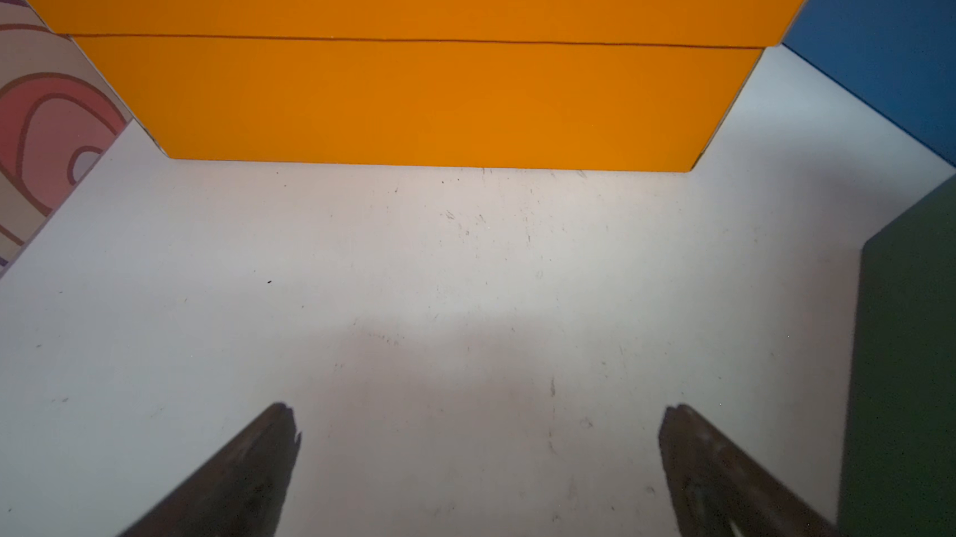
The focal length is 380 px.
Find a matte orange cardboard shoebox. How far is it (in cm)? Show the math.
Location: (395, 24)
Edge pixels: (50, 27), (787, 27)
Apparent size = 787 - 50 = 737 px
Physical size ≈ 33.1 cm
Depth = focal length * physical size / apparent size = 380 * 33.1 / 737 = 17.1 cm
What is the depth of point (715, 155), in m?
0.244
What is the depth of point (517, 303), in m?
0.184
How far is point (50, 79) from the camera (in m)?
0.272
